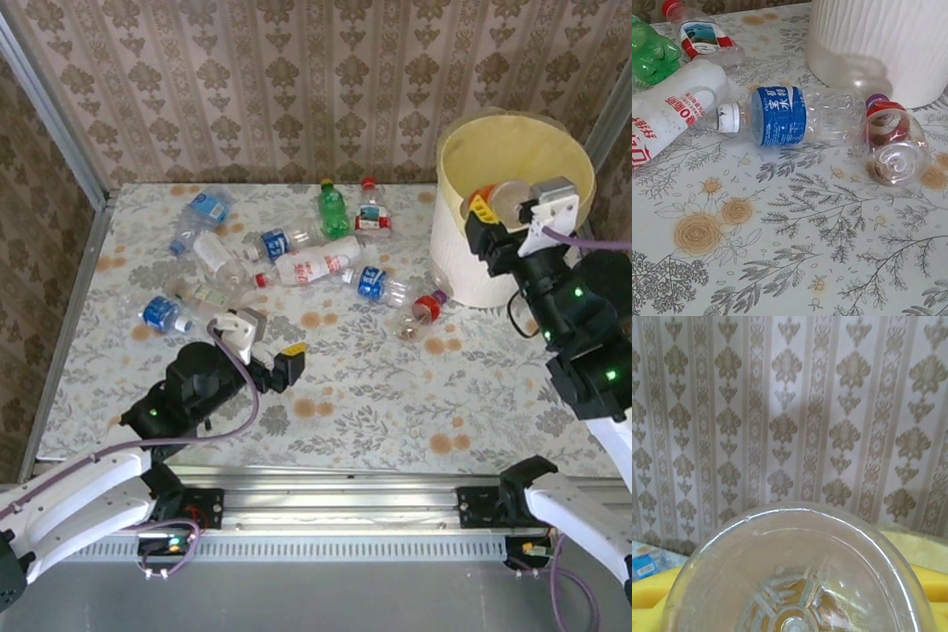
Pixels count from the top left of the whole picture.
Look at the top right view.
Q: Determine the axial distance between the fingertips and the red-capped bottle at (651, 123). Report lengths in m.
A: 0.248 m
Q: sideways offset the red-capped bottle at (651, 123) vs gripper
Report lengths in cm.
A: 12.3 cm to the left
